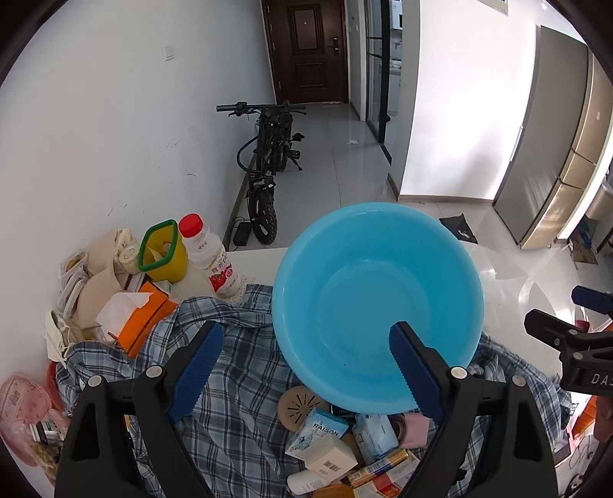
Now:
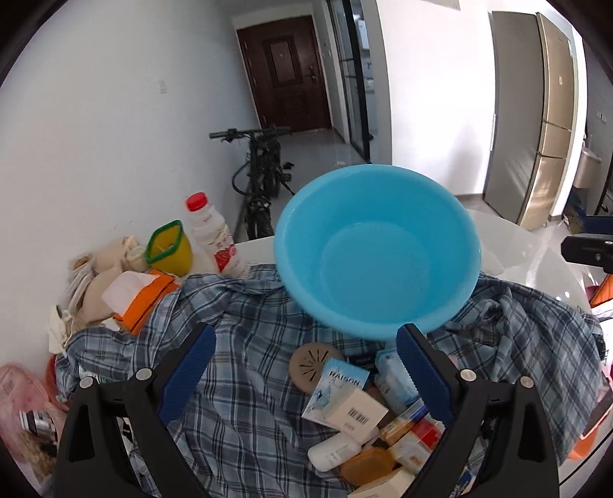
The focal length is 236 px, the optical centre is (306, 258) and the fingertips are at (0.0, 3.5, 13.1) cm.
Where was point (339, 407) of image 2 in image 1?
[317, 460]
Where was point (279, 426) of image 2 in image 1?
[265, 457]
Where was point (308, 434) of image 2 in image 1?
[289, 461]
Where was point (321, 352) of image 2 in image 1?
[308, 396]
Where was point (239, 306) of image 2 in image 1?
[233, 342]
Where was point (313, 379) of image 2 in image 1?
[298, 422]
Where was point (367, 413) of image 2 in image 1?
[340, 464]
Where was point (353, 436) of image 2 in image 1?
[325, 477]
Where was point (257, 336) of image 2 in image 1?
[249, 375]
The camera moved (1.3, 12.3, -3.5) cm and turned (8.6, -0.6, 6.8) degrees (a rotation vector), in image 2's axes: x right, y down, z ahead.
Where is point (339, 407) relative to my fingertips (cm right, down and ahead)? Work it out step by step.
Same point in image 1: (317, 460)
Lens distortion: too large to triangulate
Estimated depth ≈ 21.1 cm
Right of the camera ≈ 3.5 cm
Down from the camera ≈ 15.7 cm
From the fingertips = (right, down, depth) - fingertips = (3.5, 15.7, 21.1) - (0.0, 3.5, 13.1) = (3.5, 12.2, 8.0) cm
If I closed now, would that point be between the fingertips? no
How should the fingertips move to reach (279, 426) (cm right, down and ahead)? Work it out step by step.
Same point in image 1: (265, 457)
Lens distortion: too large to triangulate
Estimated depth ≈ 24.1 cm
Right of the camera ≈ -3.3 cm
Down from the camera ≈ 21.2 cm
From the fingertips = (right, down, depth) - fingertips = (-3.3, 21.2, 24.1) - (0.0, 3.5, 13.1) = (-3.3, 17.7, 11.0) cm
If I closed now, would that point be between the fingertips? no
